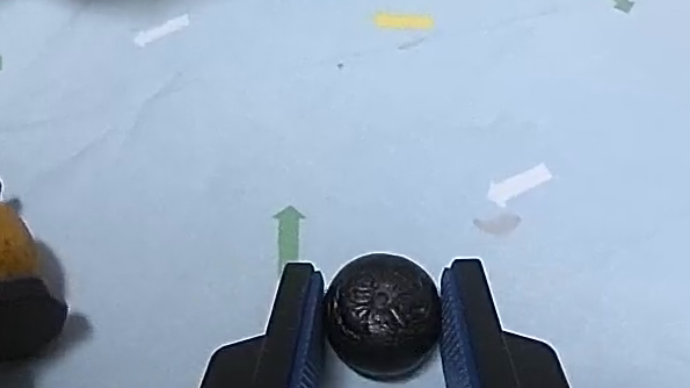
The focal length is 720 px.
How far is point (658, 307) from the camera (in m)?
0.127
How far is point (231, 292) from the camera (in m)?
0.130
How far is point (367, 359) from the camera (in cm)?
11.5
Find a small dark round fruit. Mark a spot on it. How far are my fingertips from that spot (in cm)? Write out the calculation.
Where the fingertips would meet: pixel (384, 292), depth ≈ 12.9 cm
Small dark round fruit: pixel (378, 303), depth ≈ 11.6 cm
Forward = object depth - fingertip depth = 11.6 - 12.9 = -1.3 cm
Right of the fingertips ≈ -0.1 cm
Down from the fingertips ≈ -0.2 cm
Distance = √(forward² + right² + down²) = √((-1.3)² + (-0.1)² + (-0.2)²) = 1.3 cm
